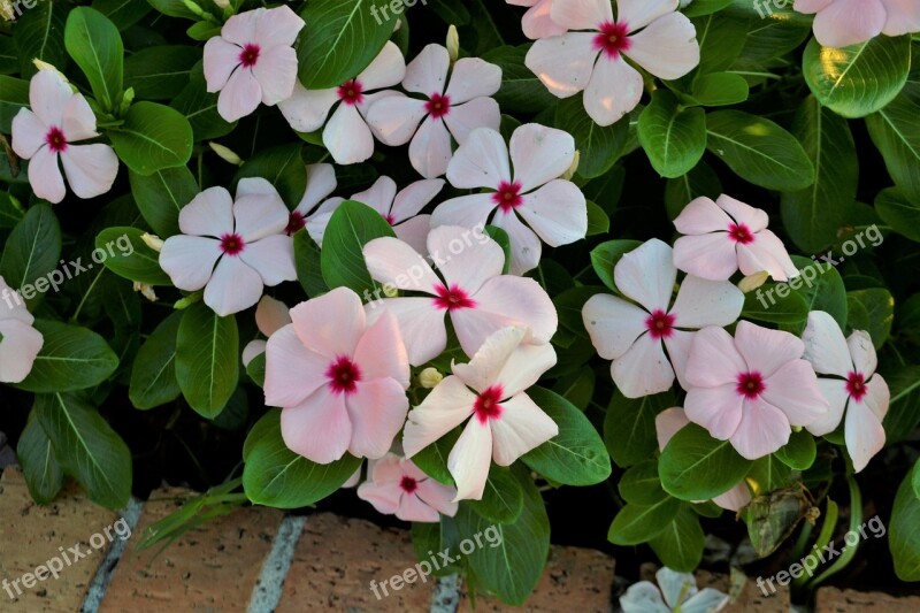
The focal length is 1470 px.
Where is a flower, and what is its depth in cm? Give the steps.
Location: (457, 292)
Opposite edges: (369, 269), (558, 320)
Size in pixels = sqrt((558 - 369)^2 + (320 - 269)^2) = 196 px
True size ≈ 4.6 cm
Depth = focal length * true size / size in pixels = 1470 * 4.6 / 196 = 34.5 cm
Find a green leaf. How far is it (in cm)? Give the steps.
Location: (207, 359)
Opposite edges: (202, 303), (209, 418)
Size in pixels = sqrt((209 - 202)^2 + (418 - 303)^2) = 115 px
True size ≈ 3.1 cm
Depth = focal length * true size / size in pixels = 1470 * 3.1 / 115 = 39.6 cm
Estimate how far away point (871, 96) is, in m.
0.379
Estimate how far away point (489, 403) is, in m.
0.346
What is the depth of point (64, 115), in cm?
39.0
